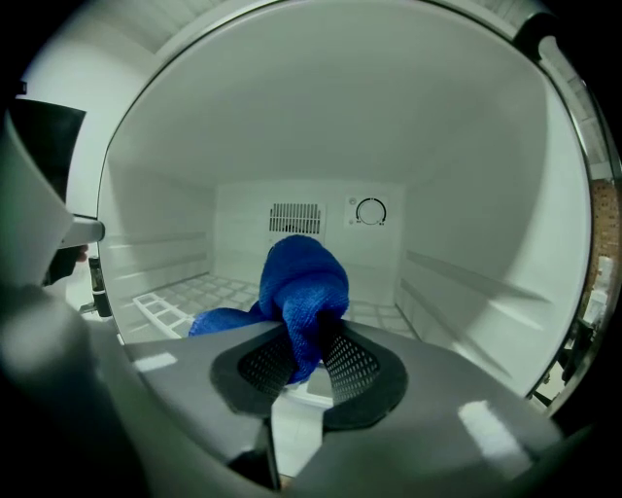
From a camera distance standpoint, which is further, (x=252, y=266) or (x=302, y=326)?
(x=252, y=266)

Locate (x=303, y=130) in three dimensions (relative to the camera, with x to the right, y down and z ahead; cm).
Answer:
(-0.9, -9.9, 10.7)

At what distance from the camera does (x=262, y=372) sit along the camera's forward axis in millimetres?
61

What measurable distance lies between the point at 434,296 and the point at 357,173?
6.91 inches

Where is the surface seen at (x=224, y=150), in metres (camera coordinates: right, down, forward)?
(-0.100, -0.106, 0.131)

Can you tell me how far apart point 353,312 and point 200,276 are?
285mm

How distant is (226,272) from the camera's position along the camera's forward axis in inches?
10.67

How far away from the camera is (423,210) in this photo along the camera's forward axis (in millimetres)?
147

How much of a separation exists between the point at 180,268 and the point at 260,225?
0.540 feet

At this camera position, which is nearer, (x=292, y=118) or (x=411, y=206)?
(x=292, y=118)

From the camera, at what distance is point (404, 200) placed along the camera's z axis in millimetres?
191

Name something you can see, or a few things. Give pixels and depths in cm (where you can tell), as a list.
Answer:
- wire shelf (185,292)
- cloth (306,286): 8.1 cm

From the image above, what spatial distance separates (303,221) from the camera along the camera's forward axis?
0.23 metres

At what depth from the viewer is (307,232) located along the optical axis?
23.4 cm

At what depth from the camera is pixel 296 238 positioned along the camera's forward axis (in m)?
0.10

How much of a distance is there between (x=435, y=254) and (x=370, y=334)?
0.11 m

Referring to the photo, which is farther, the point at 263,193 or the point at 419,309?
the point at 263,193

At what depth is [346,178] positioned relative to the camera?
0.678ft
